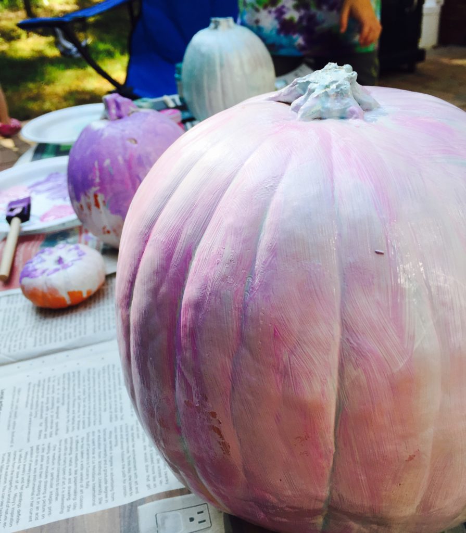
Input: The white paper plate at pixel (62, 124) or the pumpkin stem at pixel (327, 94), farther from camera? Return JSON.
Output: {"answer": "white paper plate"}
